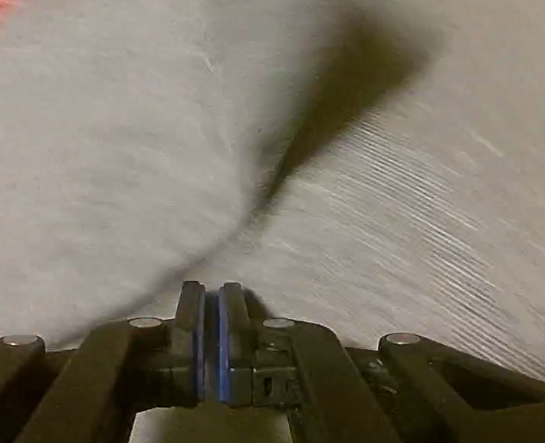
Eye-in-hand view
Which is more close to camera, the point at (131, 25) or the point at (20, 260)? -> The point at (20, 260) is closer to the camera.
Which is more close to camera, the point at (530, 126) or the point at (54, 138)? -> The point at (530, 126) is closer to the camera.
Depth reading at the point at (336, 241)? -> Maybe 0.151m.
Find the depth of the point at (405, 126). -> The depth is 0.165m.
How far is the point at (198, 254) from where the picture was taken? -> Close to 0.162m.
